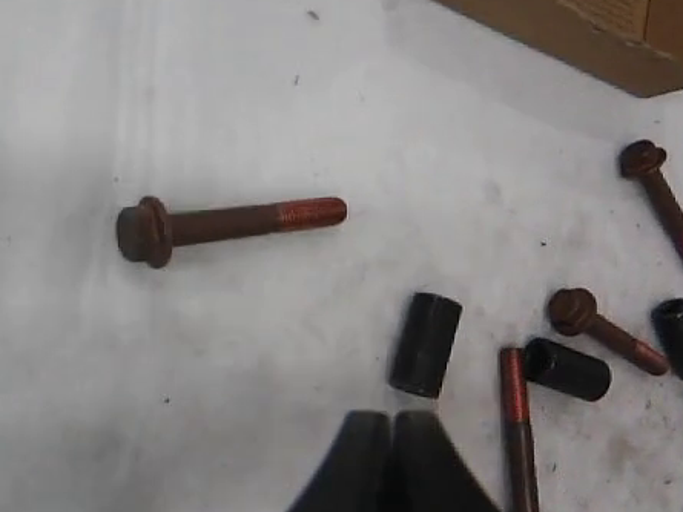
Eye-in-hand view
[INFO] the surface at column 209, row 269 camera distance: 23 cm
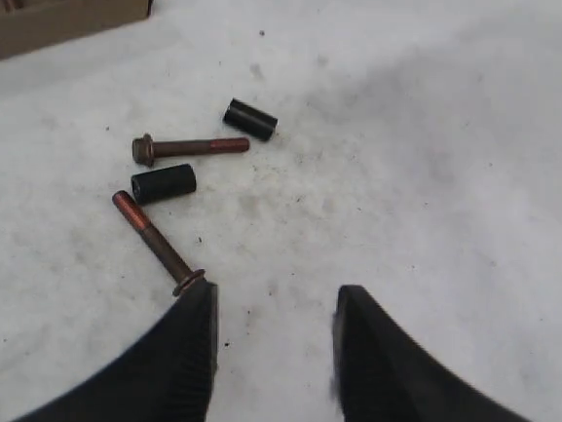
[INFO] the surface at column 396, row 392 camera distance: 8 cm
